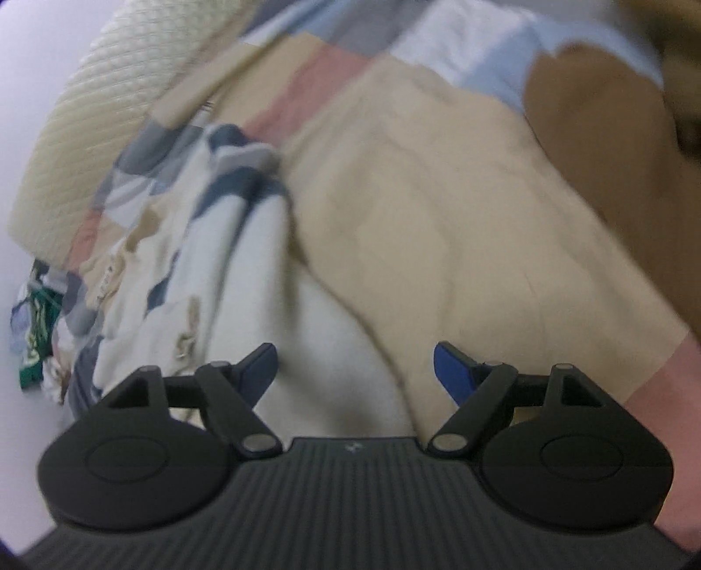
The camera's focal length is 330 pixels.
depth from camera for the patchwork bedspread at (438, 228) From where the picture was taken, the patchwork bedspread at (438, 228) is about 195 millimetres away.
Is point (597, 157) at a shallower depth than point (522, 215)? Yep
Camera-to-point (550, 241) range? Point (550, 241) lies at roughly 144 millimetres from the camera.
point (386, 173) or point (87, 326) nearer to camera For point (386, 173) versus point (87, 326), closer to the camera is point (386, 173).
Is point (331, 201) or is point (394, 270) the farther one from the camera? In terms of distance to the camera, between point (331, 201) and point (394, 270) the larger belongs to point (331, 201).
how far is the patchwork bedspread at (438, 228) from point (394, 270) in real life The distance separating point (394, 270) and the patchwork bedspread at (438, 228) is roughly 38 millimetres.
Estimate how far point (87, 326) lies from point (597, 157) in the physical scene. distance from point (597, 157) to point (87, 326) is roughly 1062 millimetres
